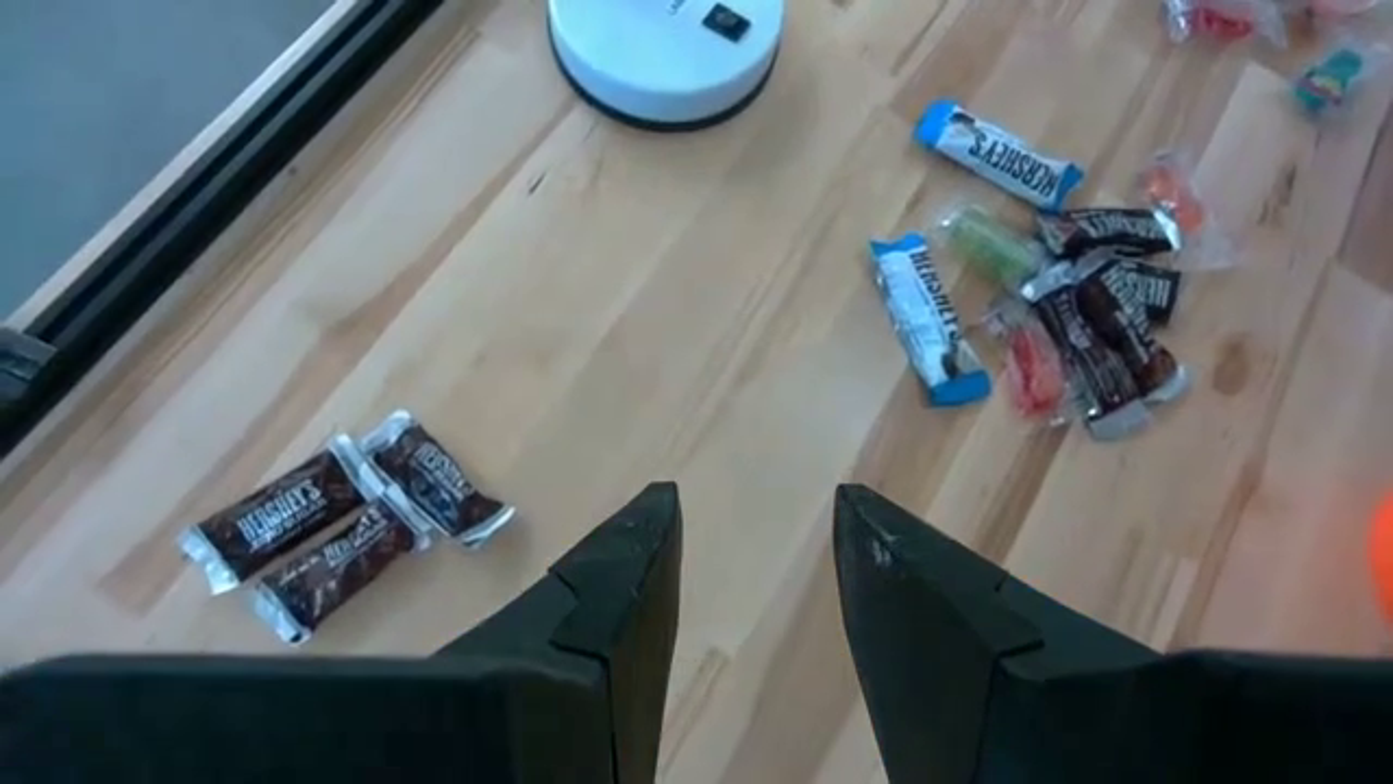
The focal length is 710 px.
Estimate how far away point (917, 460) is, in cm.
35.3
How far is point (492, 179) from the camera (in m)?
0.368
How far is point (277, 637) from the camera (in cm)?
30.4
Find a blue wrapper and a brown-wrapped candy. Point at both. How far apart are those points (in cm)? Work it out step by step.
Blue wrapper: pixel (1037, 177), depth: about 38.6 cm
Brown-wrapped candy: pixel (408, 456), depth: about 31.9 cm
Offset in the image plane: about 35.1 cm
Depth offset = 38.6 - 31.9 = 6.7 cm
Straight-line distance = sqrt(offset in the image plane^2 + depth offset^2) = sqrt(35.1^2 + 6.7^2) = 35.7 cm
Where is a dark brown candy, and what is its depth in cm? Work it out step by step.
Location: (307, 589)
Opposite edges: (315, 546), (354, 593)
Size in pixels = sqrt((354 - 315)^2 + (593 - 546)^2) = 61 px
Physical size: about 2.6 cm
Depth = focal length * physical size / size in pixels = 710 * 2.6 / 61 = 30.3 cm
